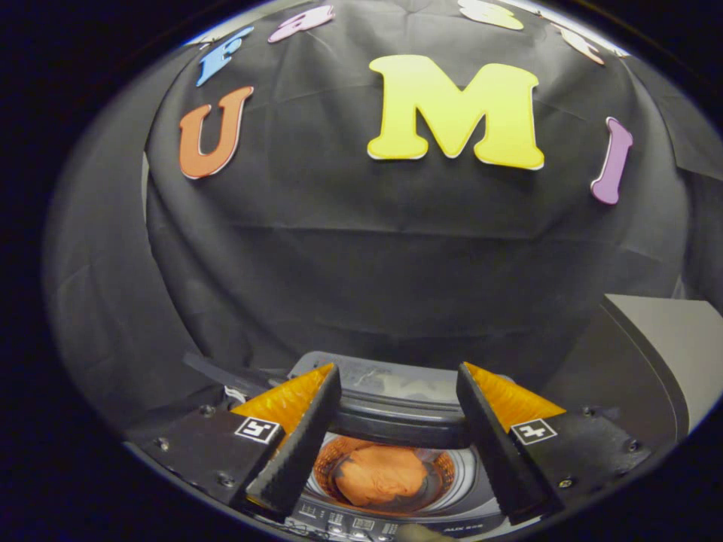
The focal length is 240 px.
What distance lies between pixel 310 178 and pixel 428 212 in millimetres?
275

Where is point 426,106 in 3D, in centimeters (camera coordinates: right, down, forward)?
(10.9, -38.1, 36.2)

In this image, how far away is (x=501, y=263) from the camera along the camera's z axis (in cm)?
48.9

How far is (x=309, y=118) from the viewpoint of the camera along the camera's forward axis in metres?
0.432

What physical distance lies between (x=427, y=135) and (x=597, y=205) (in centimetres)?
45.6

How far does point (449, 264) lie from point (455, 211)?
0.138 meters

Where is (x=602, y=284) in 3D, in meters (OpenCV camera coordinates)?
(0.672, 0.043, 0.427)

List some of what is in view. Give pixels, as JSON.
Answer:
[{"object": "orange garment", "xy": [379, 474]}, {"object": "small top-loading washing machine", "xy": [469, 494]}, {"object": "grey box-like block", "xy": [669, 361]}, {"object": "dark bar", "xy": [216, 373]}]

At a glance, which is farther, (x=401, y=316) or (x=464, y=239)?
(x=401, y=316)

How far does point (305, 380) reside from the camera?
0.124 meters

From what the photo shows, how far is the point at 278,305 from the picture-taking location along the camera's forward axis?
0.694 metres

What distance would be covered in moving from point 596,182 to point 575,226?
15.0 cm

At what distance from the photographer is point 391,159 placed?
1.448 ft

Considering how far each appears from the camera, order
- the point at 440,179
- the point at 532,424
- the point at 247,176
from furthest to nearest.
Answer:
the point at 247,176, the point at 440,179, the point at 532,424

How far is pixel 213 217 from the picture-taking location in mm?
605

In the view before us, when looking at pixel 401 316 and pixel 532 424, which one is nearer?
pixel 532 424

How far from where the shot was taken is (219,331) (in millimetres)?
787

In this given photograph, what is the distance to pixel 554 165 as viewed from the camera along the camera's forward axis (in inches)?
13.59
